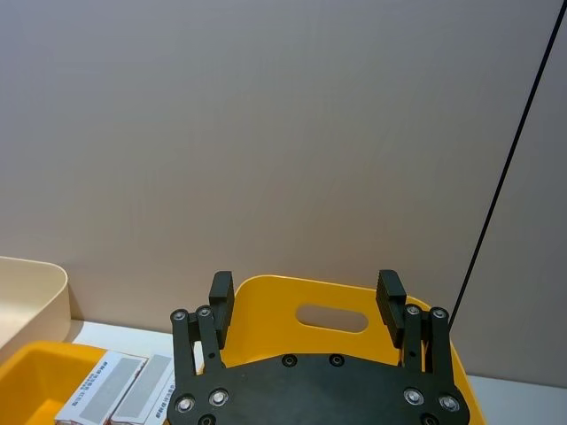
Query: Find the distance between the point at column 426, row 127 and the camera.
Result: 12.2 in
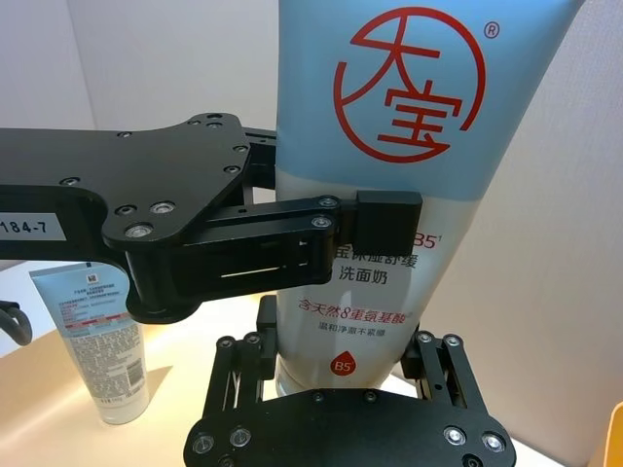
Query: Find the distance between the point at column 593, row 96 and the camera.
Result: 9.7 in
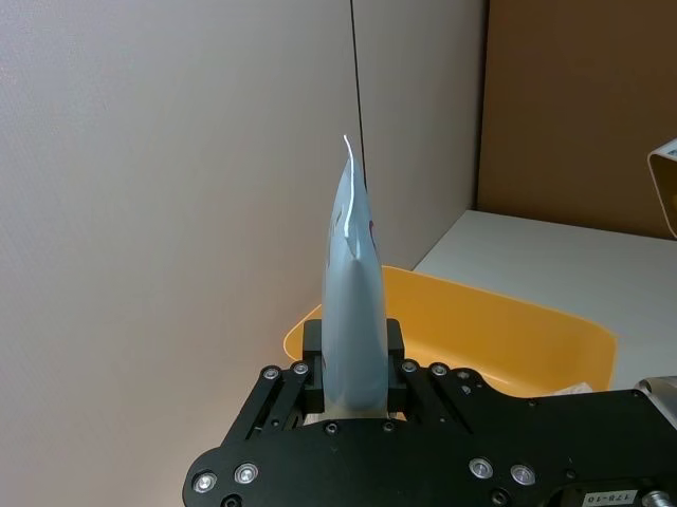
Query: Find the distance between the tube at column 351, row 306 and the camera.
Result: 5.2 in
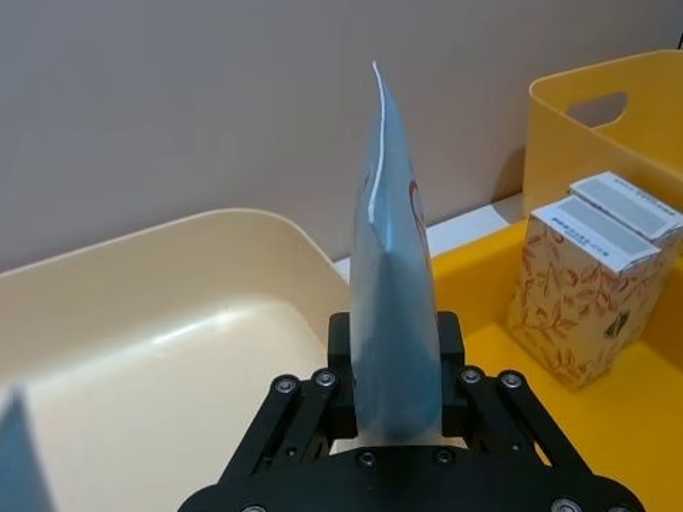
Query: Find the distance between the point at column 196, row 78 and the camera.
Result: 12.4 in
